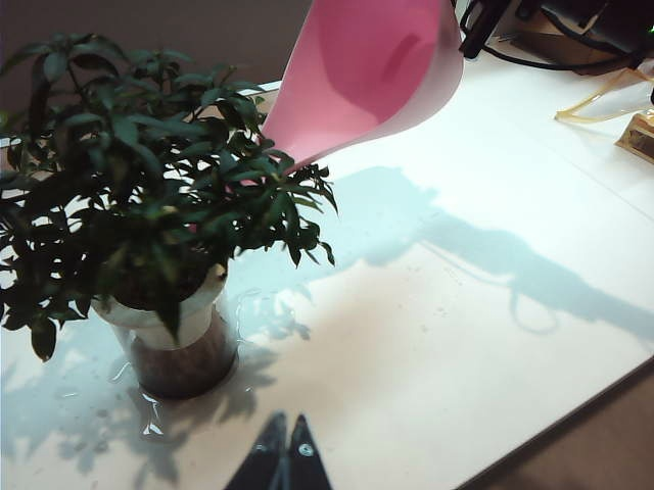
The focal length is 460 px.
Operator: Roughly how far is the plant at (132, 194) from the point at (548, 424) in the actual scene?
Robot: 0.432 metres
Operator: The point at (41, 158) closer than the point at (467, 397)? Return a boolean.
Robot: true
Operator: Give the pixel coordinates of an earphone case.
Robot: I can't find the earphone case in this picture.
